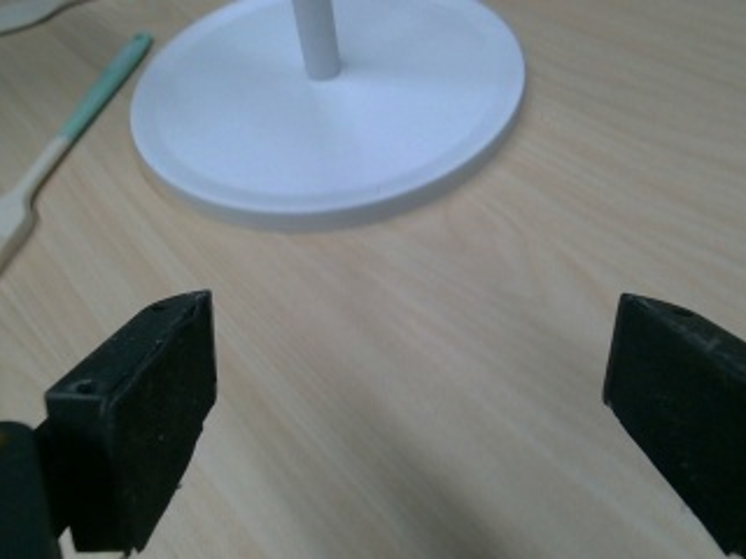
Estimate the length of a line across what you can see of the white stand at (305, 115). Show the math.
True span ≈ 19.4 cm
Opposite edges: (131, 115), (514, 115)
Span in the image = 514 − 131 = 383 px
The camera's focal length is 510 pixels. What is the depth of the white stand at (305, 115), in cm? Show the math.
Depth = focal length × true span ÷ span in the image = 510 × 19.4 ÷ 383 = 25.8 cm
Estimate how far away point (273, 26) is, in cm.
30.5
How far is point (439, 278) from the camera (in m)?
0.202
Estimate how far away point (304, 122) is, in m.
0.250
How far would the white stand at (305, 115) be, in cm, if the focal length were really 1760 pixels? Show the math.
Depth = focal length × true span ÷ span in the image = 1760 × 19.4 ÷ 383 = 89.1 cm
